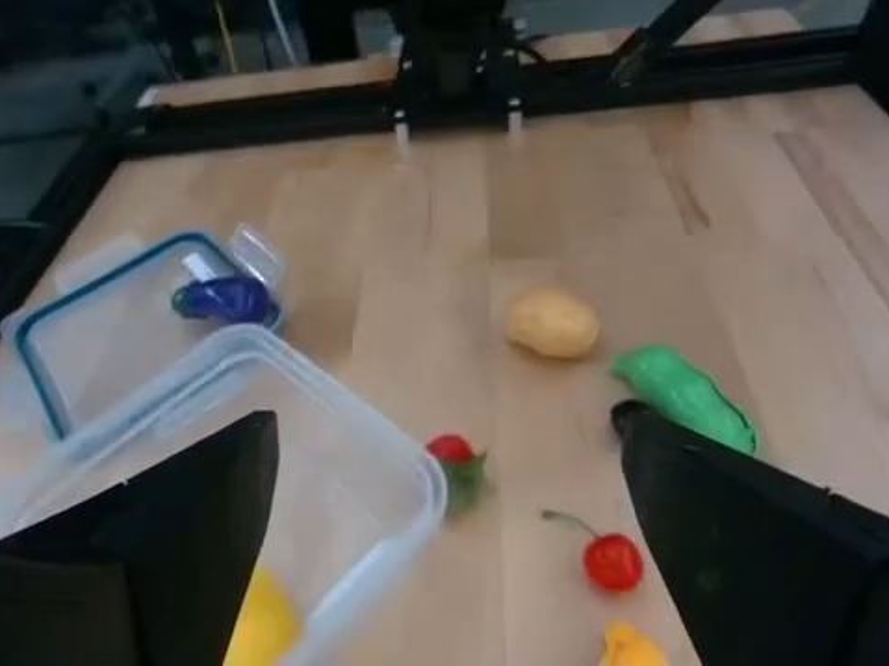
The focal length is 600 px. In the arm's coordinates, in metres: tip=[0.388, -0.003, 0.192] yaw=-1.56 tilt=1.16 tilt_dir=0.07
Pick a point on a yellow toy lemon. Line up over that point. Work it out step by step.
Yellow toy lemon: at (268, 620)
Where the gripper would land: below the image
Gap right in the image ≈ -0.082 m
Gap up in the image ≈ 0.031 m
Image right, in the arm's axes = (cos(yaw), sin(yaw)) = (cos(-1.56), sin(-1.56)) = (0.011, -1.000)
Image up, in the arm's axes = (-sin(yaw), cos(yaw)) = (1.000, 0.011)
Move = gap right × image right + gap up × image up = -0.082 × (0.011, -1.000) + 0.031 × (1.000, 0.011) = (0.030, 0.082) m
Goal = tip + move = (0.388, -0.003) + (0.030, 0.082) = (0.418, 0.079) m
Distance to move = √(0.030² + 0.082²) = 0.087 m
Already lined up (within 0.02 m)? 0.087 ≥ 0.02, so no
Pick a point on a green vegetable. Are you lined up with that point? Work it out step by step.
Green vegetable: at (672, 386)
Where the gripper would land: below the image
Gap right in the image ≈ 0.118 m
Gap up in the image ≈ 0.143 m
Image right, in the arm's axes = (cos(yaw), sin(yaw)) = (cos(-1.56), sin(-1.56)) = (0.011, -1.000)
Image up, in the arm's axes = (-sin(yaw), cos(yaw)) = (1.000, 0.011)
Move = gap right × image right + gap up × image up = 0.118 × (0.011, -1.000) + 0.143 × (1.000, 0.011) = (0.144, -0.116) m
Goal = tip + move = (0.388, -0.003) + (0.144, -0.116) = (0.532, -0.119) m
Distance to move = √(0.144² + (-0.116)²) = 0.185 m
Lined up (within 0.02 m)? 0.185 ≥ 0.02, so no
